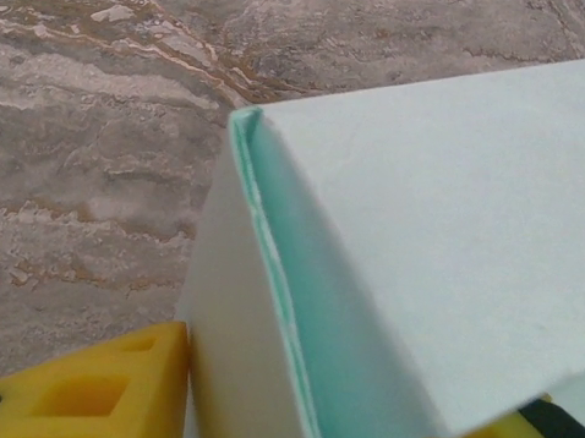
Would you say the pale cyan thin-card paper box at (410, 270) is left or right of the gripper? Right.
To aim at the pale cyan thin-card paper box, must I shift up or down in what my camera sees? Up.
